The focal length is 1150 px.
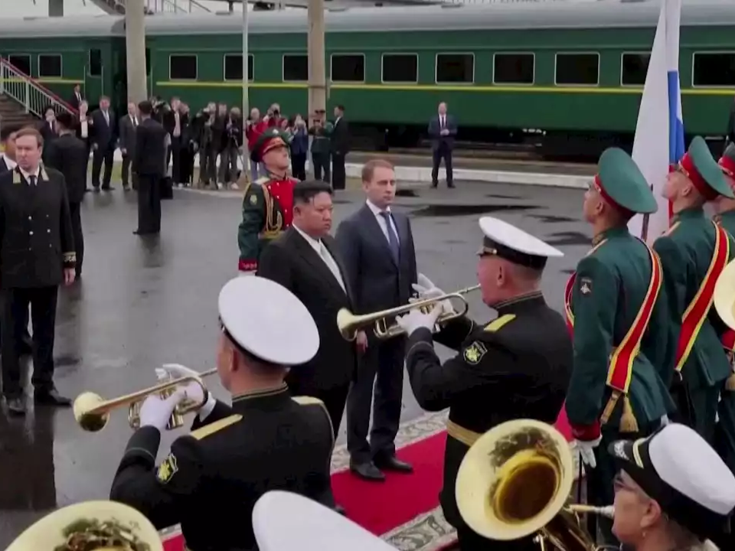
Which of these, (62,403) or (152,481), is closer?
(152,481)

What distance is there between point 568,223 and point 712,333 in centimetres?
1314

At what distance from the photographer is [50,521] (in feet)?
7.98

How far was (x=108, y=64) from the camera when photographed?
3291 centimetres

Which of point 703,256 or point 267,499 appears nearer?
point 267,499

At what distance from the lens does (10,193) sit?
767 centimetres

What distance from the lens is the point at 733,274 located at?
4.28 meters

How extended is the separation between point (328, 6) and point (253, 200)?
99.7ft

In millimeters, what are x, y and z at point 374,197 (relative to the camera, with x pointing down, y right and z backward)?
(-451, 38, -6603)

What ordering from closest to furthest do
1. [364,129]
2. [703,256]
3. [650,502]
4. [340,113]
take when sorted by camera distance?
1. [650,502]
2. [703,256]
3. [340,113]
4. [364,129]

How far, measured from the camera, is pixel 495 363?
13.5 ft

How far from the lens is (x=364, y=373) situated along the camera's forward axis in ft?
21.9

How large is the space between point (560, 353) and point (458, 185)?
20713 millimetres

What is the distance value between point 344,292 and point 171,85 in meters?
27.9

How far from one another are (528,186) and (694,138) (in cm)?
1879

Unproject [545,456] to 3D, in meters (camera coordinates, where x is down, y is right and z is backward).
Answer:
(0.50, 0.49, -3.16)

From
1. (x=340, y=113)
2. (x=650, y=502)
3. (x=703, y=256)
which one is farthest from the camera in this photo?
(x=340, y=113)

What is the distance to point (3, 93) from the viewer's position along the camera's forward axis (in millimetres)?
28615

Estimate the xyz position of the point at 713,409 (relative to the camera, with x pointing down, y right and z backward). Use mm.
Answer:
(642, 1656, -5450)

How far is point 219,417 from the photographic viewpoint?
3.59 m

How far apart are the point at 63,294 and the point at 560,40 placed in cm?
1728

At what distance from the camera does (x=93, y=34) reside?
3314cm

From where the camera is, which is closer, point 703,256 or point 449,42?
point 703,256
